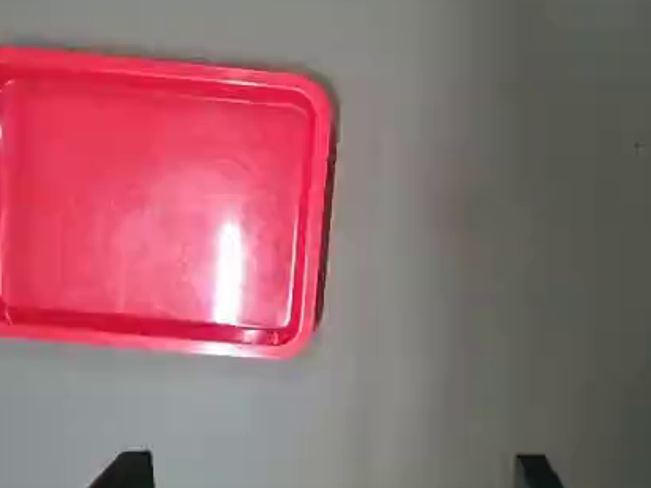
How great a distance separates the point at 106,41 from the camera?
1.931 feet

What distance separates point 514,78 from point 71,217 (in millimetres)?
443

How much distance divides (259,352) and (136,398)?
0.459 ft

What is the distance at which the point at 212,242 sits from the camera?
602mm

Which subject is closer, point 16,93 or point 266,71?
point 266,71

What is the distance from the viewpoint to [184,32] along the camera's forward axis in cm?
58.5

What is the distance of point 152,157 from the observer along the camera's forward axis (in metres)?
0.597

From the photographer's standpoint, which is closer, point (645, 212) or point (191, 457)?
point (645, 212)

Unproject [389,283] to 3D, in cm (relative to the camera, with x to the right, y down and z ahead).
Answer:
(6.3, 3.9, 59.8)

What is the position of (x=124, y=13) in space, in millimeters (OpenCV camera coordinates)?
(-185, -213, 586)

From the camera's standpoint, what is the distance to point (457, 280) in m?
0.595

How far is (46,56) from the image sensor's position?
56.9 cm

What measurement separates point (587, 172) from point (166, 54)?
41.5 centimetres

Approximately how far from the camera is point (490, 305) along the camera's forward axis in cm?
59.6

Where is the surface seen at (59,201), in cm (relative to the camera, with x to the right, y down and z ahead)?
(-25.3, -4.0, 60.5)

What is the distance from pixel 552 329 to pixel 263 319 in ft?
0.944

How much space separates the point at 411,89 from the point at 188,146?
8.57 inches

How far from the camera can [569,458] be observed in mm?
607

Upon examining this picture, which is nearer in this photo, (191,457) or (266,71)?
(266,71)

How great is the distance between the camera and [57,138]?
59.9 centimetres

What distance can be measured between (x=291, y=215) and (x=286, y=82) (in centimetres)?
12.3
